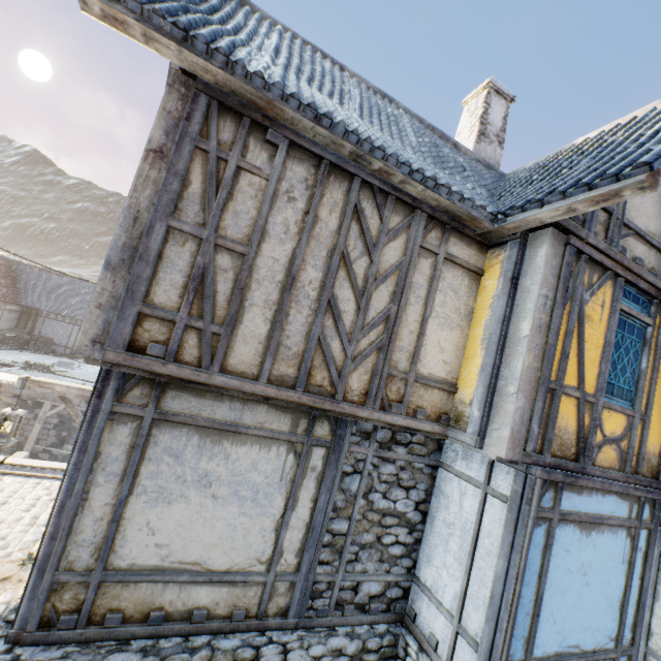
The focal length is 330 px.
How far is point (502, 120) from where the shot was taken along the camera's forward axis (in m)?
8.27

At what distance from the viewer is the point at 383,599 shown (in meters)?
5.04

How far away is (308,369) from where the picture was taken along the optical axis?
3.88 meters

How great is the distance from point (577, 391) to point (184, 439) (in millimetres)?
5115

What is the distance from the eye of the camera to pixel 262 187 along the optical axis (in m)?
3.70

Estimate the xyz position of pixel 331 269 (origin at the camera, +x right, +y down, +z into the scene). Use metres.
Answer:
(0.01, -0.74, 3.98)

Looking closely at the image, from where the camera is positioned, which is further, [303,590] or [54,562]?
[303,590]

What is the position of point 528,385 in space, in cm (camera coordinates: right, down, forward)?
(246, 69, 412)

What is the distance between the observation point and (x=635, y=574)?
4938 millimetres

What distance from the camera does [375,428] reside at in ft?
16.1

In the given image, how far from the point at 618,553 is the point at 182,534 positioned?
6013 millimetres

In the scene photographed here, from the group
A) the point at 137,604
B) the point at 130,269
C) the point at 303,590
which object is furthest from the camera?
the point at 303,590

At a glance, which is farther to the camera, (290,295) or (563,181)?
(563,181)

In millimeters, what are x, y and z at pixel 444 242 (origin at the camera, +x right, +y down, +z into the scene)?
(1609, -1245, 4660)

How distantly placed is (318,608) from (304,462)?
2073mm

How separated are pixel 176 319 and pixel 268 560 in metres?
3.37

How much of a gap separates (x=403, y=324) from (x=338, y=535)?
3.15m

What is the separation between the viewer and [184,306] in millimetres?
3354

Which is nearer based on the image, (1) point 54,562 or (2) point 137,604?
(1) point 54,562

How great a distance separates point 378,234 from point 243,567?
4601mm

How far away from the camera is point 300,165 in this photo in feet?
12.7

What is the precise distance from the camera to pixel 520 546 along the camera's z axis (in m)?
3.99

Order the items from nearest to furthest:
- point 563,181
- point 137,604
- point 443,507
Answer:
point 137,604 < point 563,181 < point 443,507
